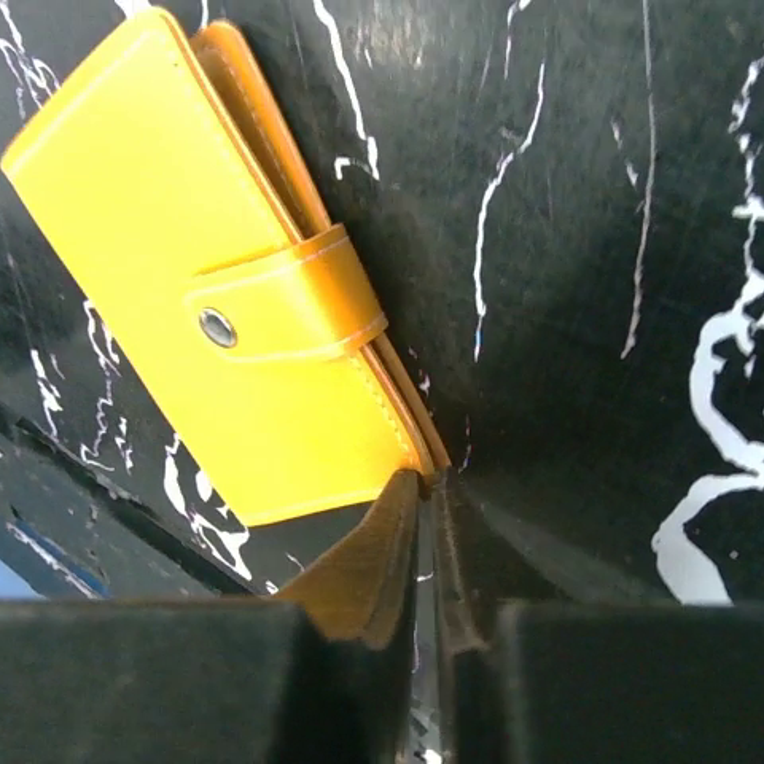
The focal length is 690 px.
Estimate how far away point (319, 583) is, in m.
0.084
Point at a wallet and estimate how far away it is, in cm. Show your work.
Position in the image: (153, 167)
Endpoints: (95, 50), (334, 506)
Size in the image = sqrt((334 - 95)^2 + (506 - 50)^2) = 515 px
Physical size: about 10.5 cm
Distance from the camera = focal length * physical size / size in the image = 690 * 10.5 / 515 = 14.1 cm
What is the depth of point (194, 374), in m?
0.160
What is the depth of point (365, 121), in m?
0.123
